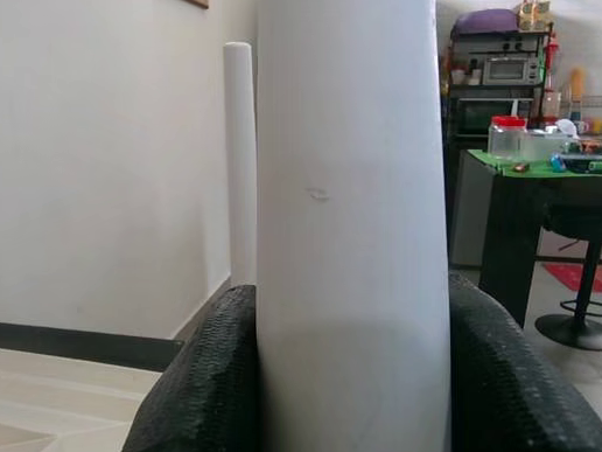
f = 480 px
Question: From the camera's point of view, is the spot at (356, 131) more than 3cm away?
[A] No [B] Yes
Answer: [B] Yes

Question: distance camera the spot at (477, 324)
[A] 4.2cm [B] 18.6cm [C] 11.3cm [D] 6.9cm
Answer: [D] 6.9cm

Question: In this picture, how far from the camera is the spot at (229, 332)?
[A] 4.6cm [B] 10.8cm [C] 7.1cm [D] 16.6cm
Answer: [C] 7.1cm

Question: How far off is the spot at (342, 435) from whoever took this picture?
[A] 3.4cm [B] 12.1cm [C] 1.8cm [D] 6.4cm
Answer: [D] 6.4cm

